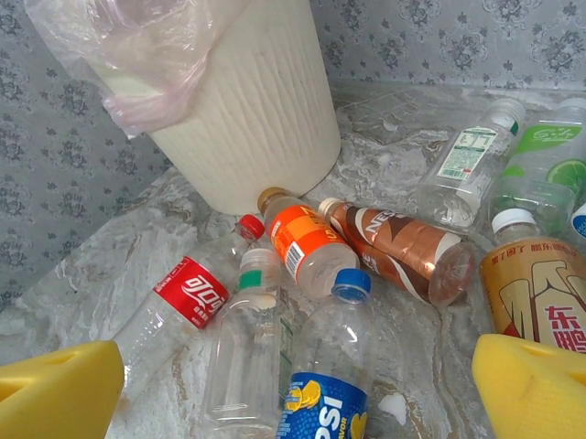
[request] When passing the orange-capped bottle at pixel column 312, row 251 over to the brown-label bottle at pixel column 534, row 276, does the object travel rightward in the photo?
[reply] yes
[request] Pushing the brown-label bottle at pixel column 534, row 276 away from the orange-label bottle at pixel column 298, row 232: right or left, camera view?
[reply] right
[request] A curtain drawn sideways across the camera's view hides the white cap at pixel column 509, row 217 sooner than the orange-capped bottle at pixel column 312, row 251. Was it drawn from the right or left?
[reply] right
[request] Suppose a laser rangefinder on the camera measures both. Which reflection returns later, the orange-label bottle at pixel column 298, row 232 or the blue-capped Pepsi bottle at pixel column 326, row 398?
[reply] the orange-label bottle
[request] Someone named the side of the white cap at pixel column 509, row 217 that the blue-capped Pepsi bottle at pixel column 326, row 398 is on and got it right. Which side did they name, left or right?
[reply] left
